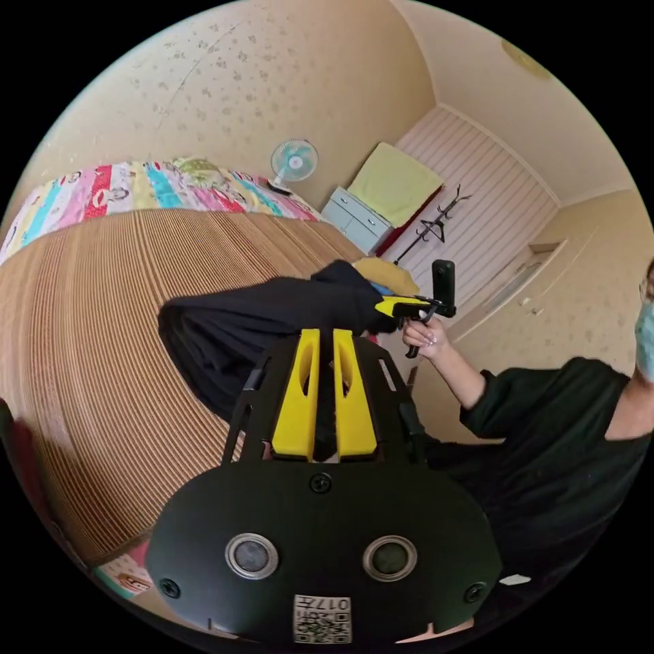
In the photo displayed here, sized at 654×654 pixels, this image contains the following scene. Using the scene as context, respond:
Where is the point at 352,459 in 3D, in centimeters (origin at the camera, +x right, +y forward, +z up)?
(0.8, 5.9, -4.4)

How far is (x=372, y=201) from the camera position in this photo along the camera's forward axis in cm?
206.7

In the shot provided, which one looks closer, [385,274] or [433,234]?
[385,274]

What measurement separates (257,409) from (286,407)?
1.2 cm

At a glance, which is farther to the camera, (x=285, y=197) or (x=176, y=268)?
(x=285, y=197)

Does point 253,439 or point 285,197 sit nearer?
point 253,439

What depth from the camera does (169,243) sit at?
0.404 metres

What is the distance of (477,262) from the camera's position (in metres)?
1.983

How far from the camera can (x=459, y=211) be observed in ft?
5.941

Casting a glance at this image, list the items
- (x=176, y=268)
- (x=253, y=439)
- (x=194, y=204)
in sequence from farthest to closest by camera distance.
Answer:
(x=194, y=204) → (x=176, y=268) → (x=253, y=439)

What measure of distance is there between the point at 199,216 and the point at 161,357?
2.001ft

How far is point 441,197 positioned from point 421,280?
1173 mm

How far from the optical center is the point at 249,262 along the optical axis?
1.897 feet

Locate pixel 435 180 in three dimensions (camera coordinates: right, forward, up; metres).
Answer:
(1.224, 1.595, 1.751)

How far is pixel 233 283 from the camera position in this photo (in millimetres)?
474

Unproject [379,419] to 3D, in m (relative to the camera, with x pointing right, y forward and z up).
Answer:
(0.020, 0.070, -0.034)

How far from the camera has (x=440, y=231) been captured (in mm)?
1996

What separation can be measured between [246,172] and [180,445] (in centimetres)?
179.3

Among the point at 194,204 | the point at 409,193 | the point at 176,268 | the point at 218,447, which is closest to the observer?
the point at 218,447

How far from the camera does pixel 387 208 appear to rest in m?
2.017

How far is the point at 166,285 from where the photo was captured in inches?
13.34

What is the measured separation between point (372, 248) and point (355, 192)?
2.704 feet

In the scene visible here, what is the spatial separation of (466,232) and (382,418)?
2837 millimetres
